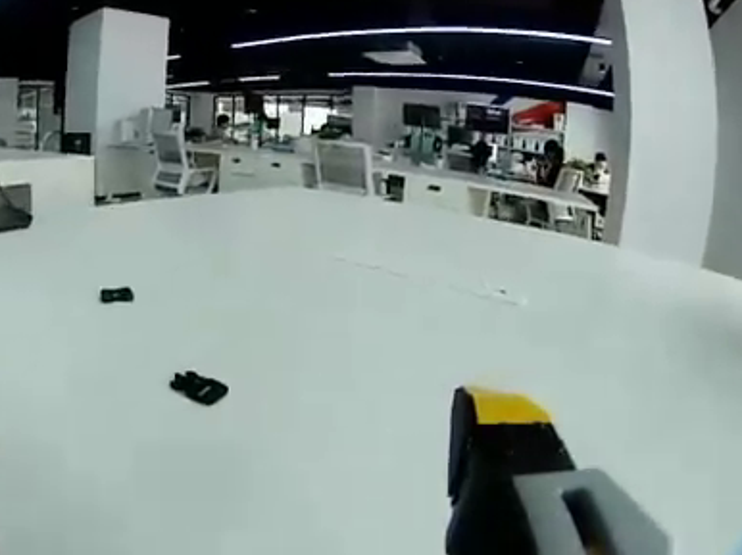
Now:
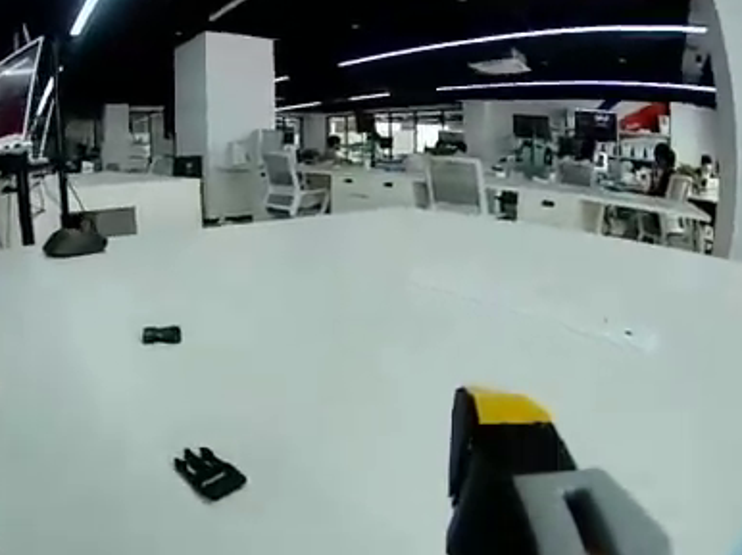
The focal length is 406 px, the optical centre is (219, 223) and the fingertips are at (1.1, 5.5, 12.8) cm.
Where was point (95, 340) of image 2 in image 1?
[55, 307]
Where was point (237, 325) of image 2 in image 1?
[178, 290]
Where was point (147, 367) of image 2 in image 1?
[109, 328]
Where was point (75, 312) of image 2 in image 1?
[31, 282]
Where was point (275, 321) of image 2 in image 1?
[209, 286]
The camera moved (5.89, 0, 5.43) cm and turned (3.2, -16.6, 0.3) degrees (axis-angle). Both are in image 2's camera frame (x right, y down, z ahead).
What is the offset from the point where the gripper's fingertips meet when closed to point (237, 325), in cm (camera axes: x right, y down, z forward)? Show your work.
Same point in image 1: (178, 290)
Lens distortion: small
Corrected for the turn = (178, 290) rotated by (-3.2, 16.6, -0.3) degrees = (297, 315)
Parallax in x = 297 − 237 = 60 px
Pixels from centre = 297 − 219 = 78 px
Depth = (focal length × move right − pixels from centre × move ahead) / parallax = (406 × 5.89 − 78 × 5.43) / 60 = (2391.34 − 423.54) / 60 = 1967.8 / 60 = 32.8 cm
Right of the camera ≈ 1.4 cm
Down from the camera ≈ 8.4 cm
From the fingertips = (right, down, depth) − fingertips = (1.4, 8.4, 32.8) − (1.1, 5.5, 12.8) = (0.3, 2.9, 20.0) cm
Would closing now pinch that exact spot? no
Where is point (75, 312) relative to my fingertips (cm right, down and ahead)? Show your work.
Same point in image 1: (31, 282)
Lens distortion: too large to triangulate
Depth ≈ 35.3 cm
Right of the camera ≈ -13.3 cm
Down from the camera ≈ 8.2 cm
From the fingertips = (right, down, depth) − fingertips = (-13.3, 8.2, 35.3) − (1.1, 5.5, 12.8) = (-14.4, 2.7, 22.5) cm
Would closing now pinch that exact spot? no
